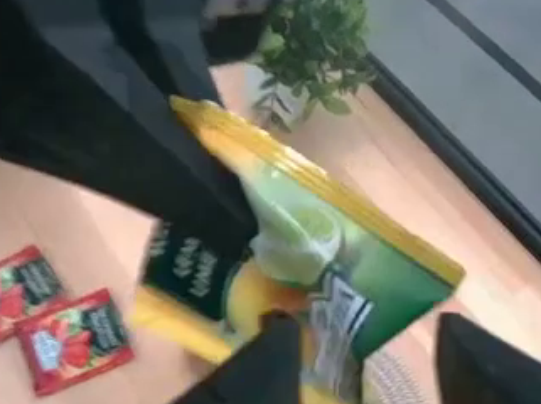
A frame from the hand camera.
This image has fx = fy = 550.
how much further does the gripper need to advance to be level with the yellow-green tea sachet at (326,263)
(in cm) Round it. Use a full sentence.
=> Along the tool axis, the yellow-green tea sachet at (326,263) sits beyond the tool tip by 1 cm.
